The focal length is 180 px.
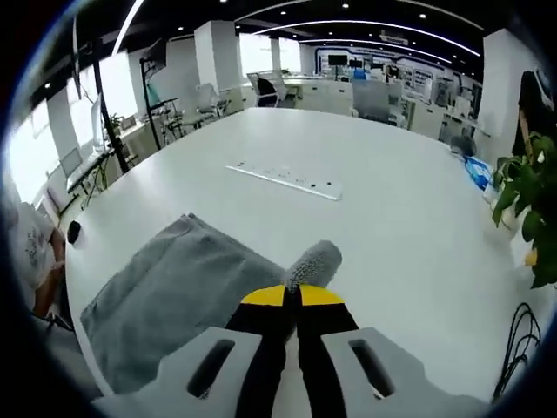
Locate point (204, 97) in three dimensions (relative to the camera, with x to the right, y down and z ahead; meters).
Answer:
(-1.493, -1.921, 2.656)

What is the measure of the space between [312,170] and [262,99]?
2159 mm

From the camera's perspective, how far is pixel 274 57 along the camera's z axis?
4.583m

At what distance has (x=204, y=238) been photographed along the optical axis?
273mm

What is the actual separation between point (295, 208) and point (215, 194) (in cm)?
17.1

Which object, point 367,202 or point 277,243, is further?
point 367,202

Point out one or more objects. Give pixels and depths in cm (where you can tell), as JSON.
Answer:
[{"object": "plant", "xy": [530, 200]}, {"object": "white power strip", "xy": [283, 178], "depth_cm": 38.7}, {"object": "table", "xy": [392, 218], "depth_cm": 28.3}, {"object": "towel", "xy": [174, 296], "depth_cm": 19.5}]

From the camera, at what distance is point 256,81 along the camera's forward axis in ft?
6.699

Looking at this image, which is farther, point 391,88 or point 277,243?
point 391,88

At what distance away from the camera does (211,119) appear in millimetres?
2873

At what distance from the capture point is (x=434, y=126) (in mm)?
1577

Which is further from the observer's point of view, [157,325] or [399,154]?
[399,154]

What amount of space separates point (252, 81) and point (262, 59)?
3.624 m

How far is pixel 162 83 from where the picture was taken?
9.040ft

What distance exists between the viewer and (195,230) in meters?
0.286

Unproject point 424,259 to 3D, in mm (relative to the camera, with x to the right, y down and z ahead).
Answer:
(209, 84, 214)

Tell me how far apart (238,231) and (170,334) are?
0.193 metres

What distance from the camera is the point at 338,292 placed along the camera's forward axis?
0.200m
